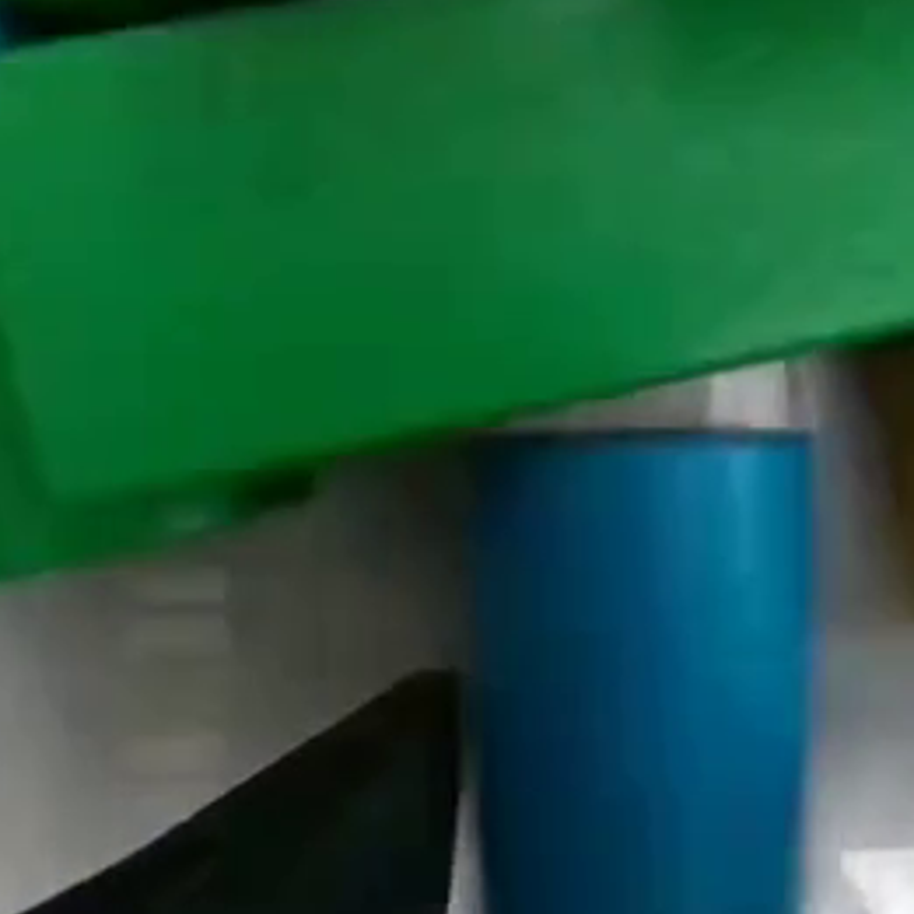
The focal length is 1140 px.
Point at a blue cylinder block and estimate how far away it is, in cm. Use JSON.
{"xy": [635, 737], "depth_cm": 8.8}
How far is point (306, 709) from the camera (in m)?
0.111
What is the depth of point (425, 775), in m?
0.086
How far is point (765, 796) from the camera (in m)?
0.092
